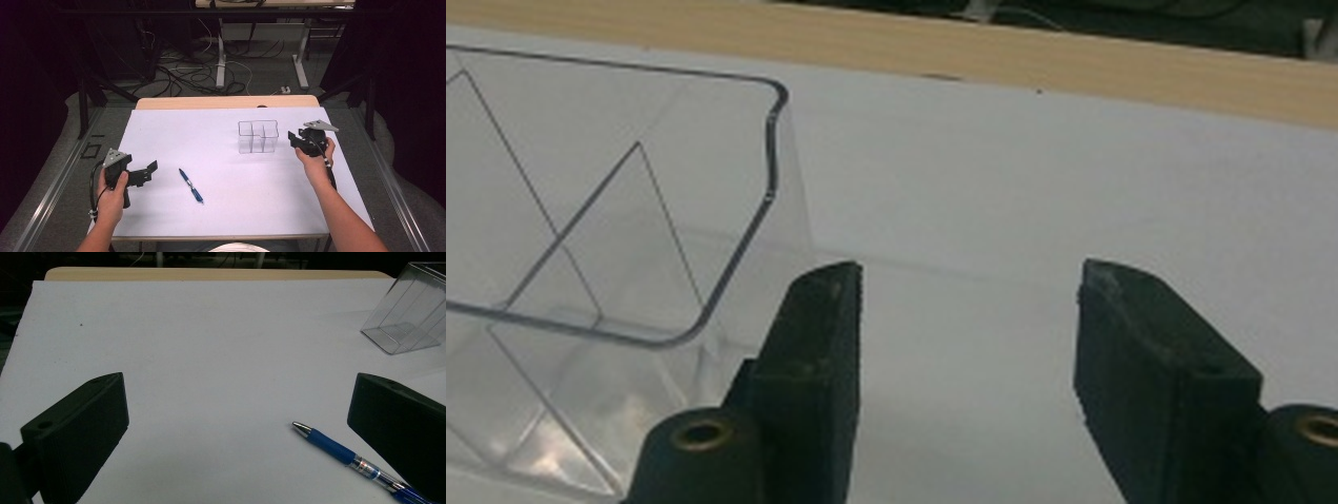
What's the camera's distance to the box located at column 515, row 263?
230mm
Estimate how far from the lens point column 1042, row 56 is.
379mm
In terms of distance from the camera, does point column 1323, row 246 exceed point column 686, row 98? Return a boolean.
true
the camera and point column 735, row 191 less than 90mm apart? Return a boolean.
false
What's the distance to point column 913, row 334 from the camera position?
228mm
